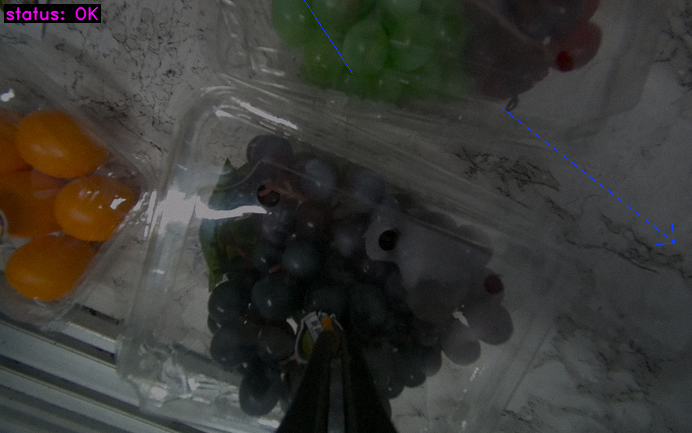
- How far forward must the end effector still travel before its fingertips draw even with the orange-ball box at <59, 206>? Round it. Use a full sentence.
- Ignoring sideways offset, the orange-ball box at <59, 206> is ahead of the fingertips along the gripper's pointing direction by 5 cm.
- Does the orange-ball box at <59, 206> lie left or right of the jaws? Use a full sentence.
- Relative to the end effector, the orange-ball box at <59, 206> falls on the left.
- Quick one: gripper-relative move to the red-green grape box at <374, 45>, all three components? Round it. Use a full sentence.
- Expressed in the hand's own frame, the displacement to the red-green grape box at <374, 45> is 1 cm right, 10 cm up and 5 cm forward.
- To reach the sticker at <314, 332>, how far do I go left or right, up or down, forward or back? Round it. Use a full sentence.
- For the tool tip to get to the sticker at <314, 332>, move it 1 cm left, 1 cm up and 0 cm back.
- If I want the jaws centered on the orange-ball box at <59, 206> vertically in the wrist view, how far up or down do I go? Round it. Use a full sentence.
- To bring the jaws onto the orange-ball box at <59, 206> vertically in the wrist view, the gripper should travel 3 cm up.
